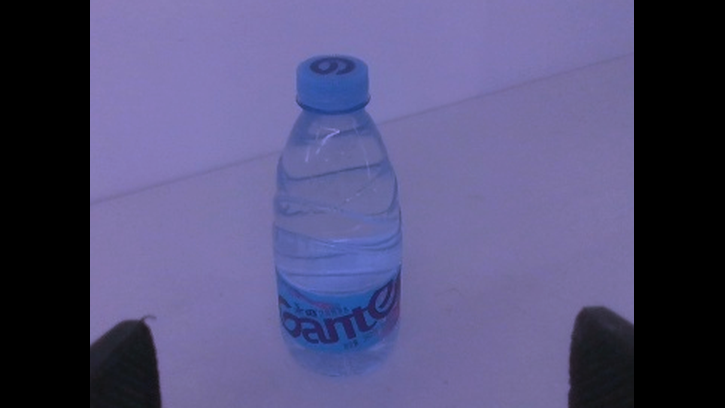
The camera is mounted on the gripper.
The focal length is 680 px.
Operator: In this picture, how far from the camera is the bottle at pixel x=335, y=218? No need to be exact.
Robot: Its depth is about 30 cm.
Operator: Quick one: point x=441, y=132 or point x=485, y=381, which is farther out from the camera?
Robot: Looks like point x=441, y=132.
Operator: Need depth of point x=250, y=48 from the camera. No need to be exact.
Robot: Somewhere near 51 cm.
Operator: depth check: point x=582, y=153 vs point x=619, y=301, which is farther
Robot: That would be point x=582, y=153.
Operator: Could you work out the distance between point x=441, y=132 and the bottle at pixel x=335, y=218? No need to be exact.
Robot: I get 32 cm.
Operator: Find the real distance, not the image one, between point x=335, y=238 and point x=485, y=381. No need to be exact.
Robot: It comes to 13 cm.
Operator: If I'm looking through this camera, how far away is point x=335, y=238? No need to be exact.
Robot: That's 31 cm.
